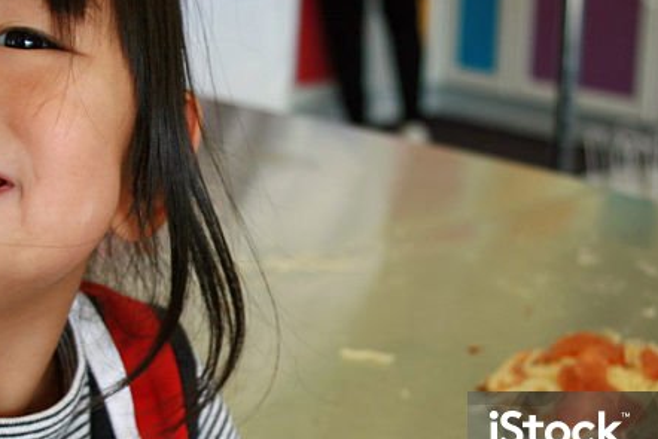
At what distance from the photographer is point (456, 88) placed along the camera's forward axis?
571 centimetres

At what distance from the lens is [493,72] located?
5.56m

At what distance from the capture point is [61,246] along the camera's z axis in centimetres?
83

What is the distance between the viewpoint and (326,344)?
1.21 meters

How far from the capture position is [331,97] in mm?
5674

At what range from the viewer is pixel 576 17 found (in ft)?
12.4

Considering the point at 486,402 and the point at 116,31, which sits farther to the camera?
the point at 486,402

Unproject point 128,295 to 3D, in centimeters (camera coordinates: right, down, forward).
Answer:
(-13, 5, 111)

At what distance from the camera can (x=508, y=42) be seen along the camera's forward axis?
5480mm

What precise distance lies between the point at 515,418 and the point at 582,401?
4cm

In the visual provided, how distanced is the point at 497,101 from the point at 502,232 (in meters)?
4.19

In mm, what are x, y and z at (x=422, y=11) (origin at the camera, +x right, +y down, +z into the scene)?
(299, -668, 5525)

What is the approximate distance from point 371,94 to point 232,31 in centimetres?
372

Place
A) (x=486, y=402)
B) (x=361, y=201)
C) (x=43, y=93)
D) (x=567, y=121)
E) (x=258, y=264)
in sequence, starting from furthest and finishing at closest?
1. (x=567, y=121)
2. (x=361, y=201)
3. (x=258, y=264)
4. (x=486, y=402)
5. (x=43, y=93)

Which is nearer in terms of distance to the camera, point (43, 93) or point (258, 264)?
point (43, 93)

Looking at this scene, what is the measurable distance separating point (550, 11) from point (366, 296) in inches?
163

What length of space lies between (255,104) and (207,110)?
0.22 meters

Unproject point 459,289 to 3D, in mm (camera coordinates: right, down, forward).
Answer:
(101, 54, 1331)

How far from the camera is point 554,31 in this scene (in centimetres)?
532

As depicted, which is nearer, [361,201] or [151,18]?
[151,18]

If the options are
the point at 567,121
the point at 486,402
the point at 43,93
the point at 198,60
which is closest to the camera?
the point at 43,93

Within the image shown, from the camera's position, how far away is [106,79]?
861 millimetres

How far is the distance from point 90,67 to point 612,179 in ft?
6.88
